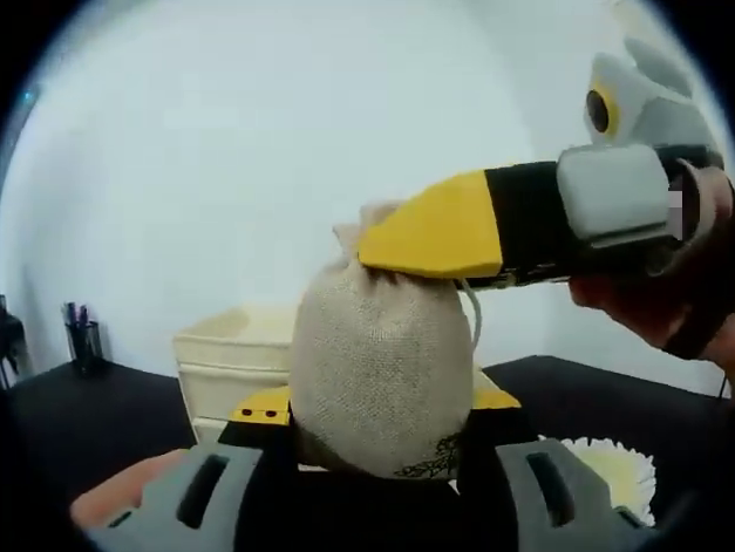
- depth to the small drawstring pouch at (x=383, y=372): 0.071 m.
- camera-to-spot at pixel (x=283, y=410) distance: 0.082 m.
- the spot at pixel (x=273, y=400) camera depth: 0.090 m.
